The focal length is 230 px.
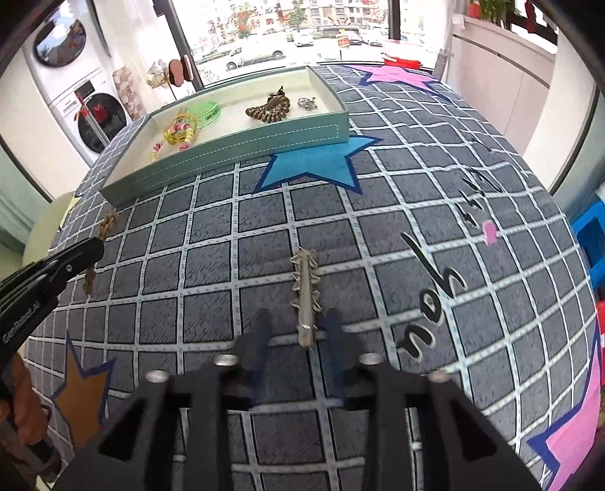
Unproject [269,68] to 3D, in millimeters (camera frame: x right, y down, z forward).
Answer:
(-234, -1638, 1502)

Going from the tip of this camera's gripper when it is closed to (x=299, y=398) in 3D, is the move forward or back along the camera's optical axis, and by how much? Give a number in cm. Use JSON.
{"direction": "back", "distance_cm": 2.0}

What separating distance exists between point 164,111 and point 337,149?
1.073ft

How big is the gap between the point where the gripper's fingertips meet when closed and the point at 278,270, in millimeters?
37

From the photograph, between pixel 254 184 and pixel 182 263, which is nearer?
pixel 182 263

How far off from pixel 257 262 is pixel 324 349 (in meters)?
0.072

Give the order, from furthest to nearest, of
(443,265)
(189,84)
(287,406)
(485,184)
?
(189,84) → (485,184) → (443,265) → (287,406)

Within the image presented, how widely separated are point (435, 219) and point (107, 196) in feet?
1.114

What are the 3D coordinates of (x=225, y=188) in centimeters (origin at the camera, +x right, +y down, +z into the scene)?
(-6.4, -6.3, 19.8)

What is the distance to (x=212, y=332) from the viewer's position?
0.443 feet

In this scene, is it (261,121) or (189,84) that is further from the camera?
(189,84)

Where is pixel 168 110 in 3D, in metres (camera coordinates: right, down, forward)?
(-0.223, -0.258, 0.302)

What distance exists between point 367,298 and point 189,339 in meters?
0.116

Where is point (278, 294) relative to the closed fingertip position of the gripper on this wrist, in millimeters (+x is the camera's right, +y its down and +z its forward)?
(-12, -14, 12)

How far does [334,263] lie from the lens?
0.147m

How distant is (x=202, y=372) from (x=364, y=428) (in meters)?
0.091

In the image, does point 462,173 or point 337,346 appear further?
point 462,173

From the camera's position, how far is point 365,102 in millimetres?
252

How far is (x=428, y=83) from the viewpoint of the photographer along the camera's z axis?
0.985 feet

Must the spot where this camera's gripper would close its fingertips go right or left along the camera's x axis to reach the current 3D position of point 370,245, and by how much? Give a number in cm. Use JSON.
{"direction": "right", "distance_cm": 4.8}

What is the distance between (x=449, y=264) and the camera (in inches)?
5.23

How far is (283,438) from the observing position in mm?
99

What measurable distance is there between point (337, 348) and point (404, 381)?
0.096ft

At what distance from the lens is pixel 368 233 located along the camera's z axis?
0.153 m

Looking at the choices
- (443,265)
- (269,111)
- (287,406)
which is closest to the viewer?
(287,406)

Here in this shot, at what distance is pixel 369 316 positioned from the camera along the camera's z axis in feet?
0.417

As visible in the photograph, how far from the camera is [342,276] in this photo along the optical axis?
0.142m
